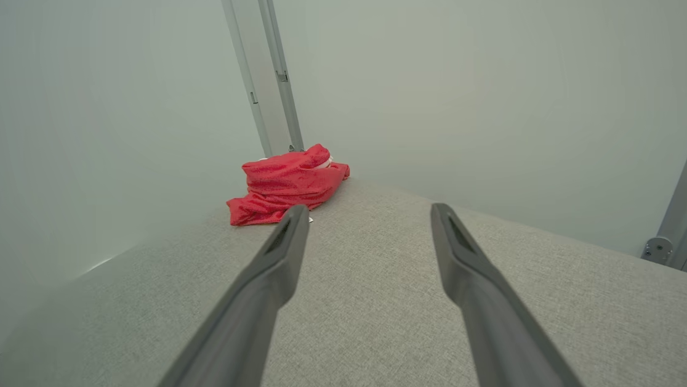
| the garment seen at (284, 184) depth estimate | 16.7in |
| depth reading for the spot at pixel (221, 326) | 2.6in |
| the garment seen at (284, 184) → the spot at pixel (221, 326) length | 14.4in |
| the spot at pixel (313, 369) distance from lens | 9.1in |
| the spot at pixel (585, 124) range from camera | 18.8in |
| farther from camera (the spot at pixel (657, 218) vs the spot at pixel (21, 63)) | The spot at pixel (21, 63) |
